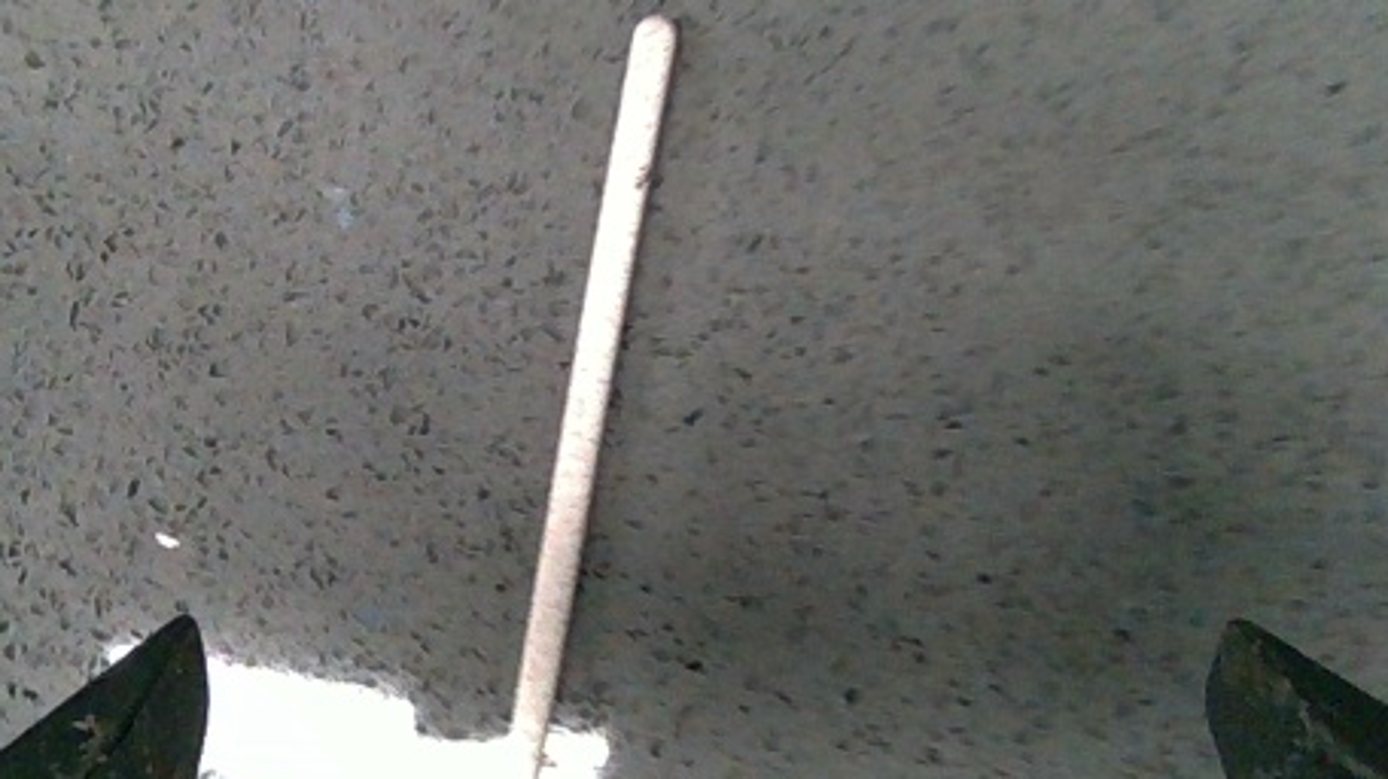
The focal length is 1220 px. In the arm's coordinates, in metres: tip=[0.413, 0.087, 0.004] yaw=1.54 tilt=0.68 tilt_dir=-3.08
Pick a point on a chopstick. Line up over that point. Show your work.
Chopstick: pixel (579, 491)
Where the gripper would land: (675, 608)
Offset right in the image ≈ -0.016 m
Offset up in the image ≈ 0.020 m
Image right, in the arm's axes = (cos(yaw), sin(yaw)) = (cos(1.54), sin(1.54)) = (0.031, 1.000)
Image up, in the arm's axes = (-sin(yaw), cos(yaw)) = (-1.000, 0.031)
Move = offset right × image right + offset up × image up = -0.016 × (0.031, 1.000) + 0.020 × (-1.000, 0.031) = (-0.020, -0.015) m
Target = tip + move = (0.413, 0.087) + (-0.020, -0.015) = (0.393, 0.072) m
Distance to move = √((-0.020)² + (-0.015)²) = 0.025 m
Already lined up (within 0.02 m)? 0.025 ≥ 0.02, so no
